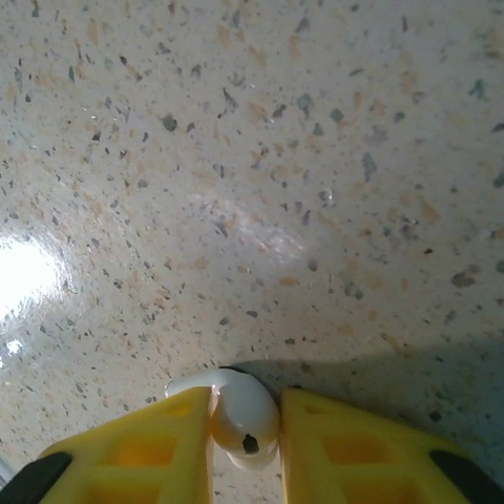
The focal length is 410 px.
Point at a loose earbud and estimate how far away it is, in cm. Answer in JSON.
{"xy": [243, 415], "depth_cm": 8.6}
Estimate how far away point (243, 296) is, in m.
0.09
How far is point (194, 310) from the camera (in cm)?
9.8
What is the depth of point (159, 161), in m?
0.09
